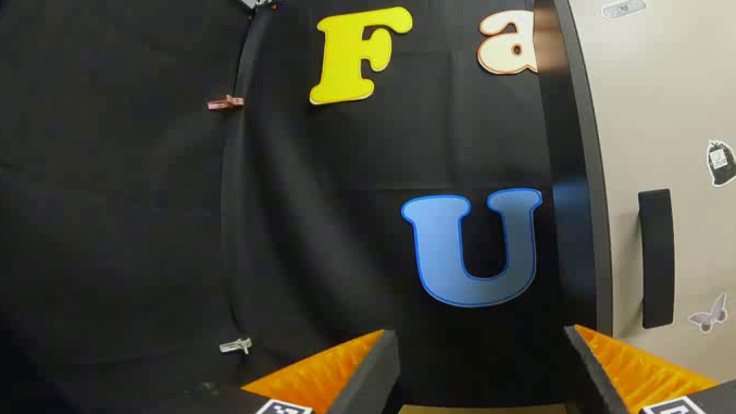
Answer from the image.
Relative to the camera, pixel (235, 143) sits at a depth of 857mm.
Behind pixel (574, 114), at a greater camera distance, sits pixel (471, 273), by 464mm.
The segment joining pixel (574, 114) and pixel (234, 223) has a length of 799mm.
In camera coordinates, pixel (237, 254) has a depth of 841mm.
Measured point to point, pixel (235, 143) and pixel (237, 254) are 312mm apart.
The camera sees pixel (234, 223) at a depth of 844mm.
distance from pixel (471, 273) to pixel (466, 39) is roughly 645mm
